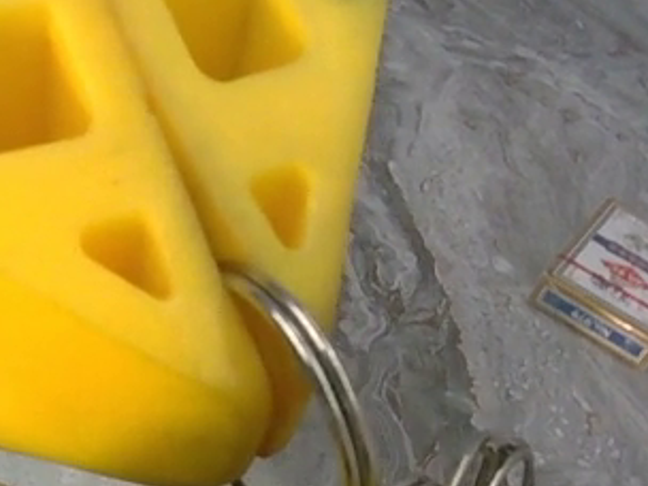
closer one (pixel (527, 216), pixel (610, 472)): pixel (610, 472)
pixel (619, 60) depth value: 62.6 centimeters
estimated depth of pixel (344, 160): 6.5 centimeters
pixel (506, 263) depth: 42.1 centimeters
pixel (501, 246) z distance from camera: 43.1 centimeters
